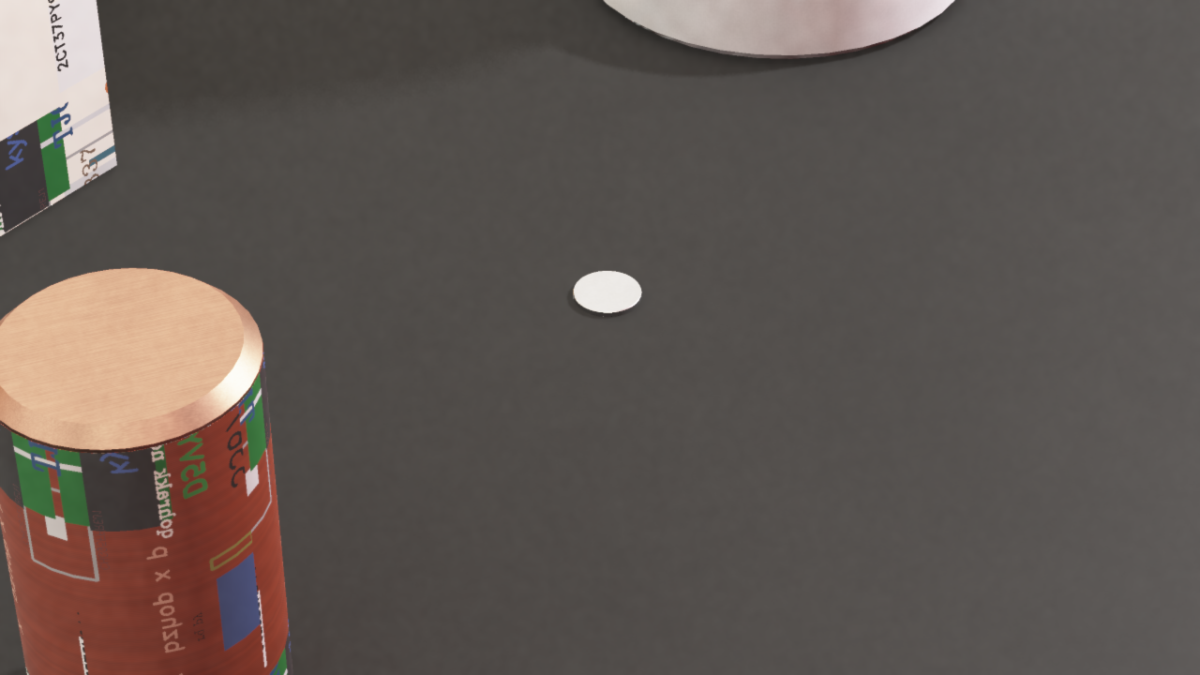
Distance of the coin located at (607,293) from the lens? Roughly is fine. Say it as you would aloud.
Eighty-five centimetres.
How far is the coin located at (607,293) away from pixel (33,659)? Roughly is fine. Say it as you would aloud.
Twenty-four centimetres.
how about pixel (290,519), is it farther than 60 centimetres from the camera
Yes.
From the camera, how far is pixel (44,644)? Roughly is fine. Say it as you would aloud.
Sixty-six centimetres.
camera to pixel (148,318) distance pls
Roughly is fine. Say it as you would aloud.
Sixty-five centimetres.
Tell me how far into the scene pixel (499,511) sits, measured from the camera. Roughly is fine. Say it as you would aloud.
Seventy-eight centimetres.
